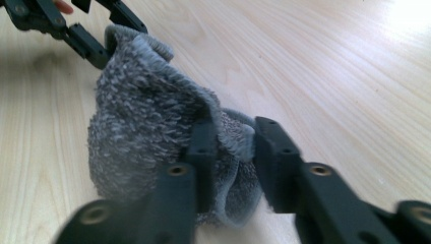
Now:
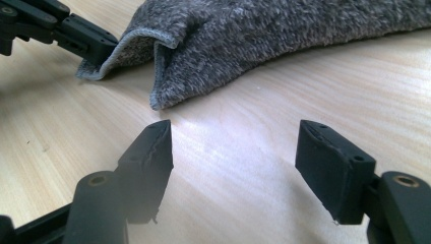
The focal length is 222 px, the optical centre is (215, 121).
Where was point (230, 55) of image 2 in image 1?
moved
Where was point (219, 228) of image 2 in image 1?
out of view
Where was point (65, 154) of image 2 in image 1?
hidden
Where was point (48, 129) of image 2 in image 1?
hidden
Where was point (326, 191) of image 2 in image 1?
on the gripper
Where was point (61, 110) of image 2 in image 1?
hidden
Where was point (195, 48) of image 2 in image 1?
moved
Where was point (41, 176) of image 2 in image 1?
hidden
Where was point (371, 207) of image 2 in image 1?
on the gripper
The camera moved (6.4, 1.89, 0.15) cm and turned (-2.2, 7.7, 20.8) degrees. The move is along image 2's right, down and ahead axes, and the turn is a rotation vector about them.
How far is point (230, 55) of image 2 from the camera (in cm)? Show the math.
In image 1: it moved, so can't triangulate
Depth by eye ~ 15.6 cm
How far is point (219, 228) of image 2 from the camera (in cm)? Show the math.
In image 1: out of view, so can't triangulate
Depth by eye ~ 11.2 cm
